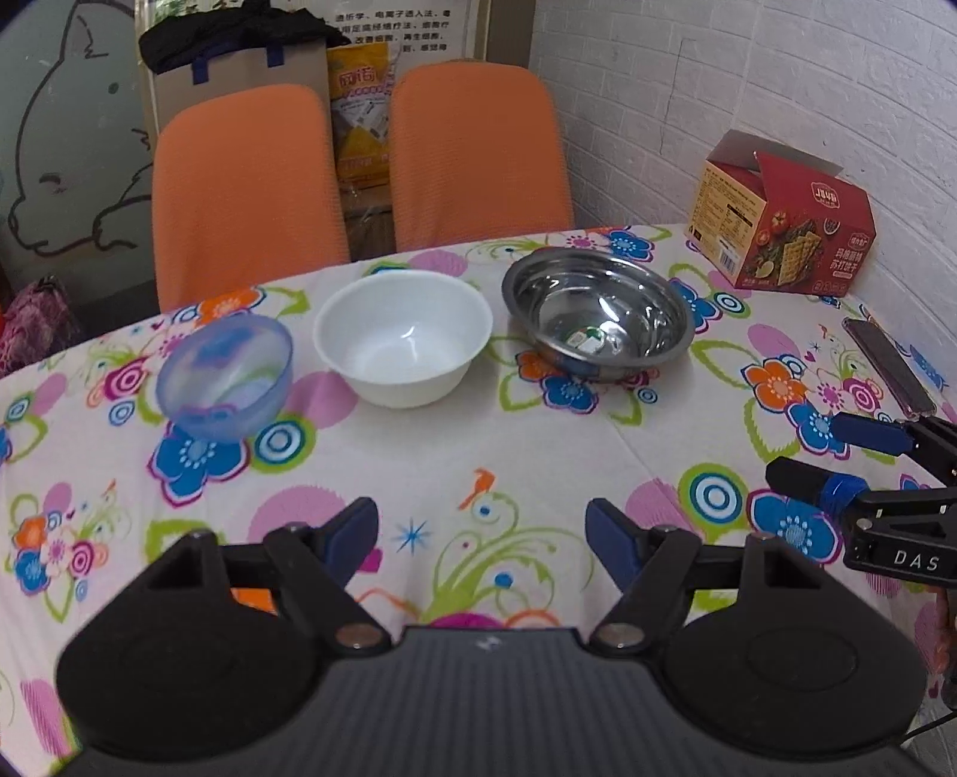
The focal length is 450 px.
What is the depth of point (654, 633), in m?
0.058
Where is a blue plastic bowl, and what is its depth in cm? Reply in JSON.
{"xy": [224, 384], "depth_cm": 28.9}
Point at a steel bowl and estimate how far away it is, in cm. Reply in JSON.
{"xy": [603, 317], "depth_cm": 35.0}
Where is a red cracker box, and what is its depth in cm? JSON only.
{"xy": [776, 222], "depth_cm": 37.1}
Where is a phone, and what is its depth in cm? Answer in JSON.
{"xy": [868, 335], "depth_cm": 39.4}
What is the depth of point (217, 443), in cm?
25.5
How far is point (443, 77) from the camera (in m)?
0.682
